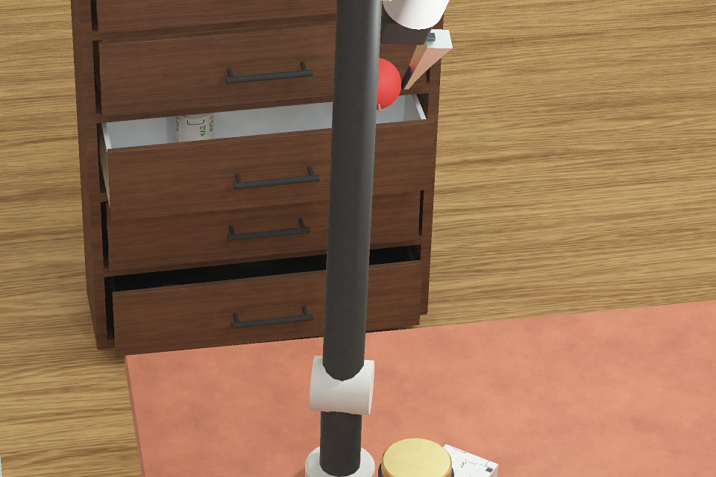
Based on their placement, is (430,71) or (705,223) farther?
(705,223)

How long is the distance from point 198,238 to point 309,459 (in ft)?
3.984

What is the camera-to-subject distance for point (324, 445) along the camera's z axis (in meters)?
2.764

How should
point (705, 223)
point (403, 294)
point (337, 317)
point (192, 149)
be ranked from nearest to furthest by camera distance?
point (337, 317)
point (192, 149)
point (403, 294)
point (705, 223)

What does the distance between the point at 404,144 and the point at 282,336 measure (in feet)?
1.464

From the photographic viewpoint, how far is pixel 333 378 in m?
2.699

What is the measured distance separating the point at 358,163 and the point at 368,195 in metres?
0.045

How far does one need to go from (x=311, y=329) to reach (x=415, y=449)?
4.638 feet

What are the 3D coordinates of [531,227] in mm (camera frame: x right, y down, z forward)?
(322, -20, 4401)

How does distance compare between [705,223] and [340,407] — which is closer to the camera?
[340,407]

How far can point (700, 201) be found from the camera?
448.1 centimetres

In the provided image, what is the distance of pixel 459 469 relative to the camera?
2808 millimetres

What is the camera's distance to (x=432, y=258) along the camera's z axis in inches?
170.00

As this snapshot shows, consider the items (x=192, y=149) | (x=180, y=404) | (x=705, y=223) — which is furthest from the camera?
(x=705, y=223)

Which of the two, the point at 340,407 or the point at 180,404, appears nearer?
the point at 340,407

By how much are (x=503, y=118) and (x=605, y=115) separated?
20.4 cm

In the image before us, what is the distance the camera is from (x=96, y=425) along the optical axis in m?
3.927

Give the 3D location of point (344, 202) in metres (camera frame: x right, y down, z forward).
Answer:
(-0.014, -0.040, 2.594)

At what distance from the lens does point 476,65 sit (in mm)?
4842

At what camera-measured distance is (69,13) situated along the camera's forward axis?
4965 millimetres

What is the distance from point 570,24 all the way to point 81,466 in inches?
65.38

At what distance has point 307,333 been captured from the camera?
4091 millimetres

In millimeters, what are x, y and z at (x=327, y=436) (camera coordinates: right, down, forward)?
(-35, 230, 2751)
